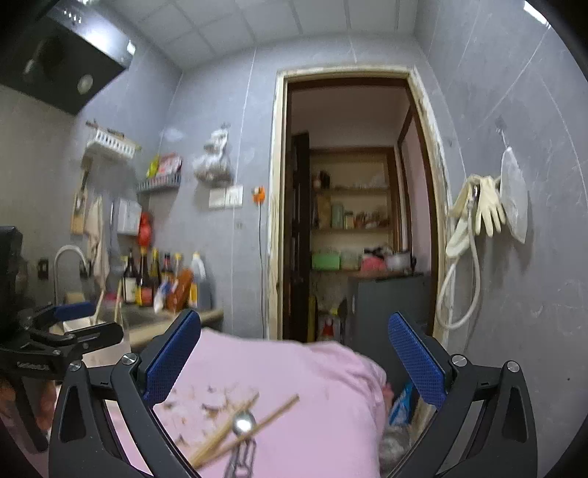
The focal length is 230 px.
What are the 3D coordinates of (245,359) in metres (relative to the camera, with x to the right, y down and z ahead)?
(-0.106, 0.261, 0.464)

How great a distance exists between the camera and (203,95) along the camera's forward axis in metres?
1.069

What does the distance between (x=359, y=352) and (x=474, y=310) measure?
68.0cm

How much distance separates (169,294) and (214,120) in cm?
90.4

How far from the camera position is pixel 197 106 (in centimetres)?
106.9

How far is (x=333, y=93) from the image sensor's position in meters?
1.488

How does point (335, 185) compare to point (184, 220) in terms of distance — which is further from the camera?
point (335, 185)

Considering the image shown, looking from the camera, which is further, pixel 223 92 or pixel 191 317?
pixel 223 92

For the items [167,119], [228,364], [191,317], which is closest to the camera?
[191,317]

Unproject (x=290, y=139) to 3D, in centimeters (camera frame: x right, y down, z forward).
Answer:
(-0.8, -54.2, 107.5)

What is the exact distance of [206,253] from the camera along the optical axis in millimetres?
974

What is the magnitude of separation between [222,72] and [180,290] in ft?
4.196

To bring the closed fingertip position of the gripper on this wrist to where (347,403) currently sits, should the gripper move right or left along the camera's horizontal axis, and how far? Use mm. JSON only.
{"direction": "right", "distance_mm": 89}

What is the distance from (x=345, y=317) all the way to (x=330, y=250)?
72.4 centimetres

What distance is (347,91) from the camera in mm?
1452

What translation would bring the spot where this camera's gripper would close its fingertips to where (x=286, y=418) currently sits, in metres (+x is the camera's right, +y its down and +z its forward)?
(-0.009, 0.222, 0.136)

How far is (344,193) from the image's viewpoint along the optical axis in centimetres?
217.7

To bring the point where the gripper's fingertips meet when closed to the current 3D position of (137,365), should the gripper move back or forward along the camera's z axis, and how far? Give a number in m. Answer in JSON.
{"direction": "back", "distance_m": 0.066}

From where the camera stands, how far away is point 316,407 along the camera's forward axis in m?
0.291

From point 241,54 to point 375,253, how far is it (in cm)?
193.5

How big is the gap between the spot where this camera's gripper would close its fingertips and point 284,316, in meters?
0.869

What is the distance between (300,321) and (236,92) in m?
1.547

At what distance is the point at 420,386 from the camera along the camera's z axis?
71mm

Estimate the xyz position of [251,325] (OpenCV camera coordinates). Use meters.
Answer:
(-0.170, 0.340, 0.909)

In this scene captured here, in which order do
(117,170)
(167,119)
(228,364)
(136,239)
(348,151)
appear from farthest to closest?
(348,151), (167,119), (136,239), (117,170), (228,364)

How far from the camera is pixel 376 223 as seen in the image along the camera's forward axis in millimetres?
2054

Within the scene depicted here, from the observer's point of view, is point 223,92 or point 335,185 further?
point 335,185
